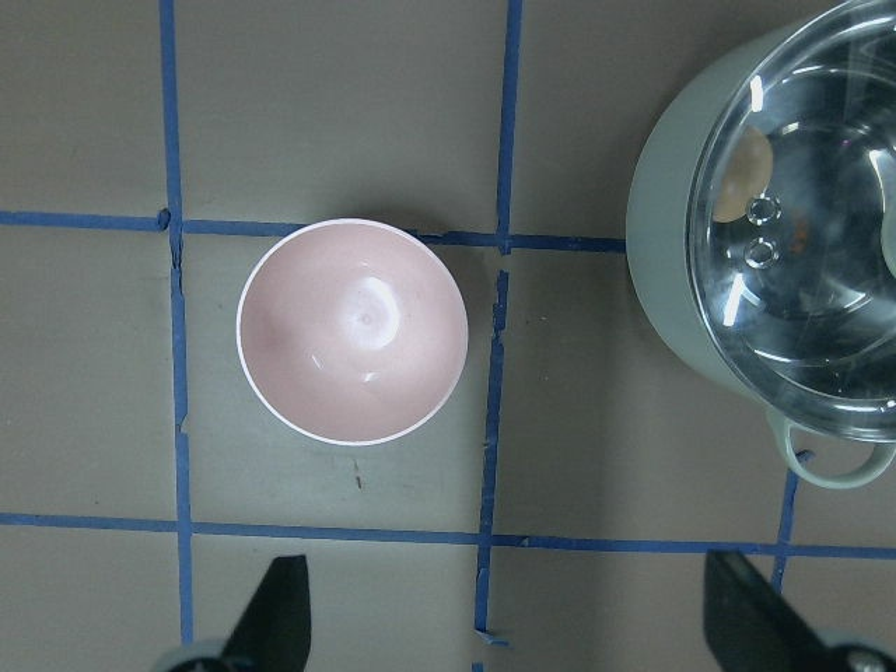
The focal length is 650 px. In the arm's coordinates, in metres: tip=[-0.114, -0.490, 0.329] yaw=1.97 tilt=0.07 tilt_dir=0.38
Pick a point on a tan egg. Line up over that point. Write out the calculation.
Tan egg: pixel (748, 174)
Spot straight below the gripper: (468, 335)
Offset right in the image ≈ 0.170 m
Offset up in the image ≈ 0.110 m
Image right, in the arm's axes = (cos(yaw), sin(yaw)) = (cos(1.97), sin(1.97)) = (-0.389, 0.921)
Image up, in the arm's axes = (-sin(yaw), cos(yaw)) = (-0.921, -0.389)
Move = offset right × image right + offset up × image up = 0.170 × (-0.389, 0.921) + 0.110 × (-0.921, -0.389) = (-0.167, 0.114) m
Goal = tip + move = (-0.114, -0.490) + (-0.167, 0.114) = (-0.281, -0.376) m
Distance to move = √((-0.167)² + 0.114²) = 0.202 m
Lined up already (within 0.02 m)? 0.202 ≥ 0.02, so no
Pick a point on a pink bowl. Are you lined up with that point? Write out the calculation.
Pink bowl: pixel (353, 315)
Spot straight below the gripper: (468, 335)
Offset right in the image ≈ -0.084 m
Offset up in the image ≈ 0.017 m
Image right, in the arm's axes = (cos(yaw), sin(yaw)) = (cos(1.97), sin(1.97)) = (-0.389, 0.921)
Image up, in the arm's axes = (-sin(yaw), cos(yaw)) = (-0.921, -0.389)
Move = offset right × image right + offset up × image up = -0.084 × (-0.389, 0.921) + 0.017 × (-0.921, -0.389) = (0.017, -0.084) m
Goal = tip + move = (-0.114, -0.490) + (0.017, -0.084) = (-0.097, -0.574) m
Distance to move = √(0.017² + (-0.084)²) = 0.086 m
Lined up (within 0.02 m)? 0.086 ≥ 0.02, so no
